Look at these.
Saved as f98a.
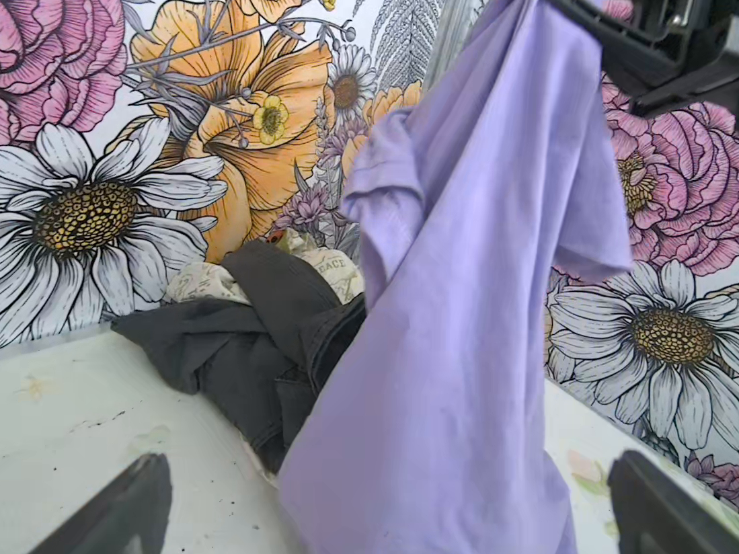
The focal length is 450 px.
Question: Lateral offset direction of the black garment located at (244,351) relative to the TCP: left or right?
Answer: Left

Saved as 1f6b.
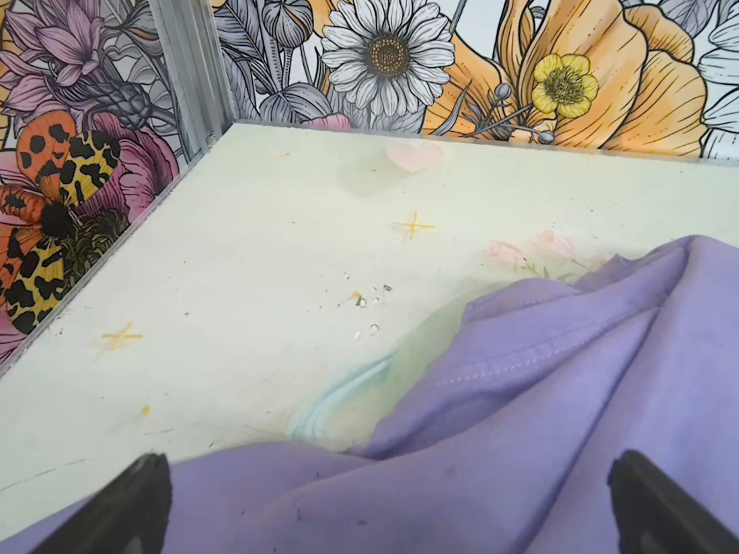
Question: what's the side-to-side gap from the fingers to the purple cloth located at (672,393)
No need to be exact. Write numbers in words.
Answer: Ten centimetres to the right

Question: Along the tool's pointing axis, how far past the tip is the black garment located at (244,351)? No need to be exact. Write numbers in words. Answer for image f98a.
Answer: Thirty-two centimetres

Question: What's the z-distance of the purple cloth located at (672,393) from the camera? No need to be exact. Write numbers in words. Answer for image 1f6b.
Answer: Seventeen centimetres

